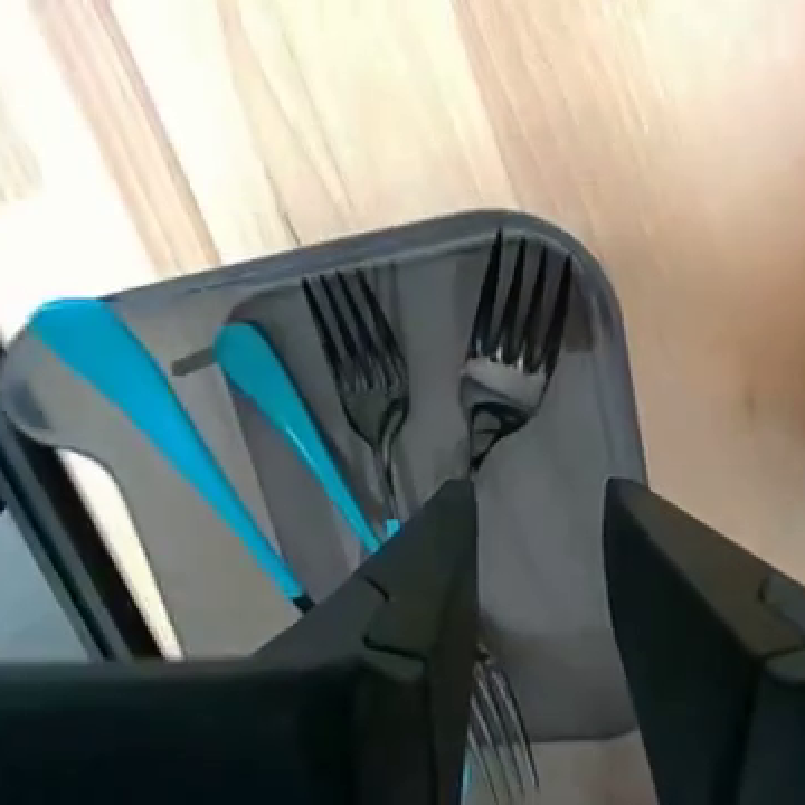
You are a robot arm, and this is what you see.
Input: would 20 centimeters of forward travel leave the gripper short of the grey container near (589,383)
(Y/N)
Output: N
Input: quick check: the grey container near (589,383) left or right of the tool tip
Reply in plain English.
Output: From the hand's current position, the grey container near (589,383) is to the right.
